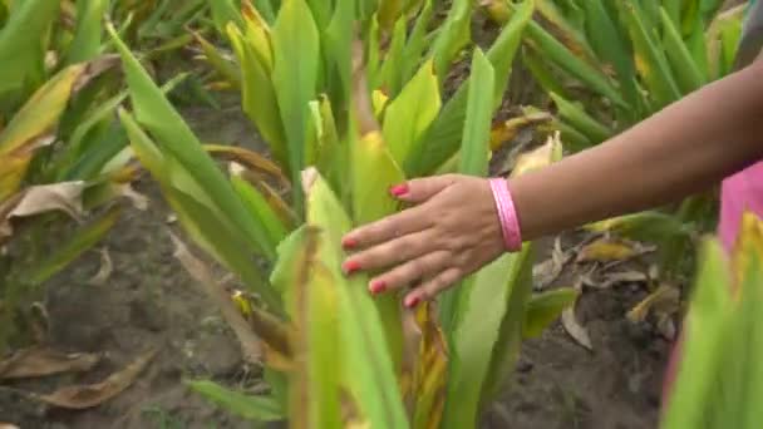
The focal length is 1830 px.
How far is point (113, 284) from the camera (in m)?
2.439
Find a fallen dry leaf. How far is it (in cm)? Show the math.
Location: (220, 300)
Edge pixels: (170, 232), (260, 360)
Apparent size = √((260 - 170)² + (360 - 232)²) = 156 px
Real size ≈ 15.6 cm
Depth = focal length × real size / apparent size = 1830 × 15.6 / 156 = 183.0 cm
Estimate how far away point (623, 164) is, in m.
1.527
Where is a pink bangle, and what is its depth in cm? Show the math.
Location: (507, 215)
Edge pixels: (497, 178), (516, 251)
Apparent size = √((516 - 497)² + (251 - 178)²) = 75 px
Real size ≈ 6.3 cm
Depth = focal length × real size / apparent size = 1830 × 6.3 / 75 = 153.7 cm
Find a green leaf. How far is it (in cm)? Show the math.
Location: (187, 148)
Edge pixels: (109, 28), (270, 259)
Apparent size = √((270 - 109)² + (259 - 28)²) = 282 px
Real size ≈ 28.1 cm
Depth = focal length × real size / apparent size = 1830 × 28.1 / 282 = 182.4 cm
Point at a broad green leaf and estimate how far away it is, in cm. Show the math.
Location: (472, 157)
Edge pixels: (449, 330), (485, 57)
Apparent size = √((485 - 449)² + (330 - 57)²) = 275 px
Real size ≈ 26.2 cm
Depth = focal length × real size / apparent size = 1830 × 26.2 / 275 = 174.3 cm
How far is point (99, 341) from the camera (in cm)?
230.9
